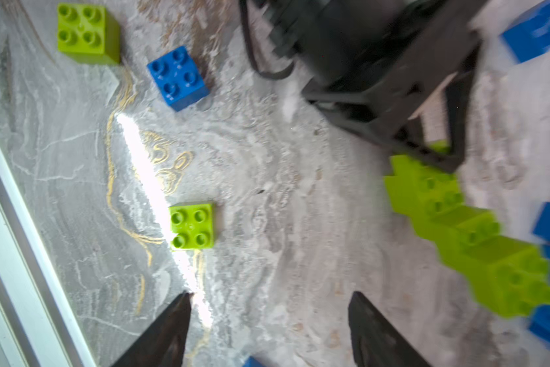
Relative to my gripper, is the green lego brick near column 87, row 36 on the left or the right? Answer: That's left.
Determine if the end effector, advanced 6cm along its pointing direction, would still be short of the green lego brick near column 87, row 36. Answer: Yep.
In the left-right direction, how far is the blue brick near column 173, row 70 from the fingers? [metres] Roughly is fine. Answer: Looks like 0.07m left.
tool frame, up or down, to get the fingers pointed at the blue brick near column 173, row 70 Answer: Move the gripper up.
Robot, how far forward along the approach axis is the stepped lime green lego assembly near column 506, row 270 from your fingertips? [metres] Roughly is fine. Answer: That'd be 0.03m.
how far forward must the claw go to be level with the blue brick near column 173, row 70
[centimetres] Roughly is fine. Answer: That'd be 12cm.
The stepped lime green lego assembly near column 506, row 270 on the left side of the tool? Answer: Nope.
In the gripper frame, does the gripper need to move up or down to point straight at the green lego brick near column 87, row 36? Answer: Shift up.
